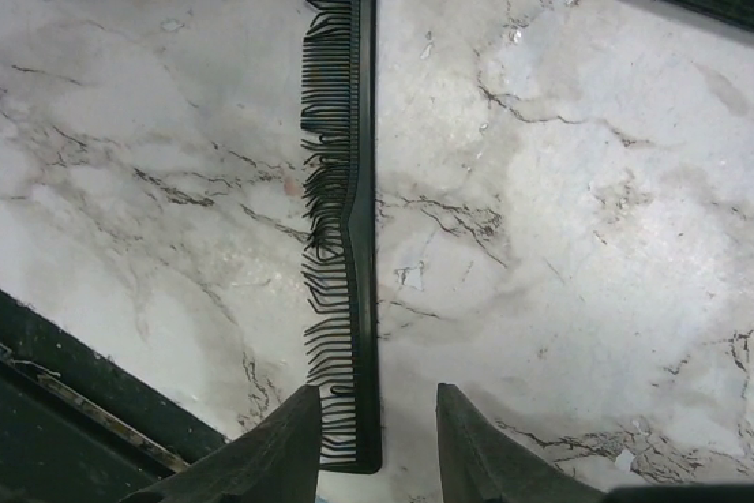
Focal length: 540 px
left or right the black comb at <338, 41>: left
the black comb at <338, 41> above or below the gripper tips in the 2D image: above
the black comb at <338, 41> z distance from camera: 17 centimetres
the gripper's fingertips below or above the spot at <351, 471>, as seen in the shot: above
